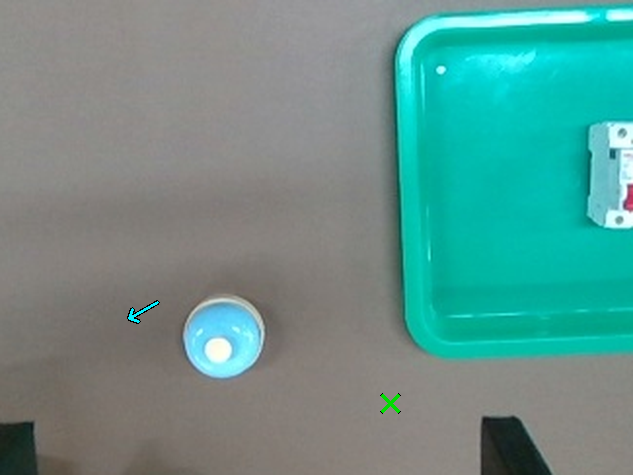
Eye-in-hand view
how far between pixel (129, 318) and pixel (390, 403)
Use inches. Approximately 8.9 in.
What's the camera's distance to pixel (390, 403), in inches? Approximately 25.0 in.
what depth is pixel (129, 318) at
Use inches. Approximately 24.7 in.
